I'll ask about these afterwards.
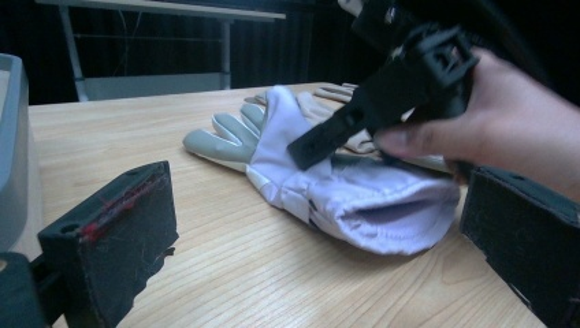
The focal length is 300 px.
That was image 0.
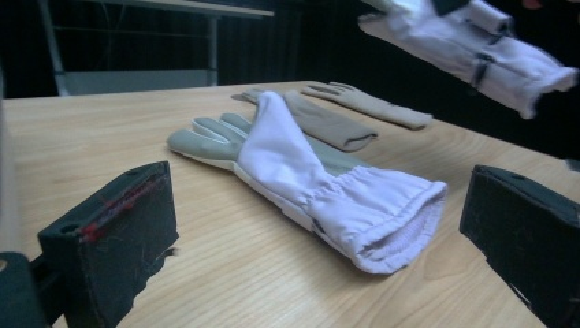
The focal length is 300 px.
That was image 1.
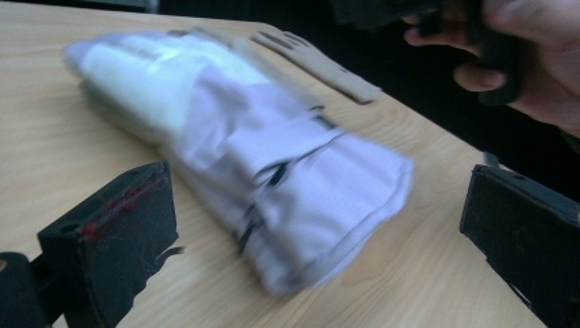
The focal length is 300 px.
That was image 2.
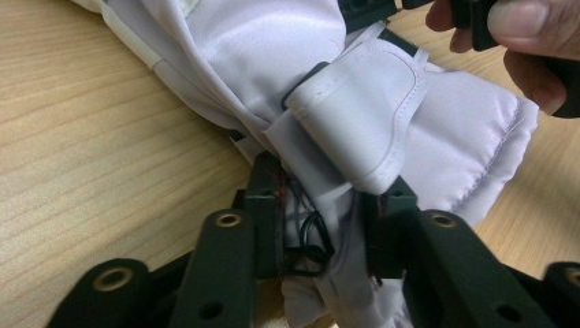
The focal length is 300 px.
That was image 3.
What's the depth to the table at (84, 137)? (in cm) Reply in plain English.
Depth: 10.4 cm.

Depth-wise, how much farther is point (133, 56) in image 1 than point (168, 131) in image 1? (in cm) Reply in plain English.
It's 117.3 cm deeper.

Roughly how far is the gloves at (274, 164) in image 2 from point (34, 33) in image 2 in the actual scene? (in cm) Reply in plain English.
Around 33.6 cm.

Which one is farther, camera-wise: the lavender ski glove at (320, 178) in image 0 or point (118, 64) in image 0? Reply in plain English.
The farther one is point (118, 64) in image 0.

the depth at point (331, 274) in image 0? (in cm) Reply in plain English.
17.6 cm from the camera.

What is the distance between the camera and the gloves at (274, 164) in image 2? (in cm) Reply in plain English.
Its depth is about 15.1 cm.

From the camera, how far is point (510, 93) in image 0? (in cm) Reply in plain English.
Its depth is about 16.6 cm.

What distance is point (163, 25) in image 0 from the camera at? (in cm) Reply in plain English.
It's about 152.9 cm away.

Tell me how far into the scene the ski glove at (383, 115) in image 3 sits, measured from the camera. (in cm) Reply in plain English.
8.1 cm.

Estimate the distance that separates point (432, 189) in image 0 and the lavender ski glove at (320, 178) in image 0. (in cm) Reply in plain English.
That's roughly 7.5 cm.

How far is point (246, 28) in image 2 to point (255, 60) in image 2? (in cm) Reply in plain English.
Just about 20.6 cm.

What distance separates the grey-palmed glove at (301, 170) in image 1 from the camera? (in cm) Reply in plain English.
I'd estimate 22.0 cm.

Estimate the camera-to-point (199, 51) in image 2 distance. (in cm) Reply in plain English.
22.0 cm from the camera.

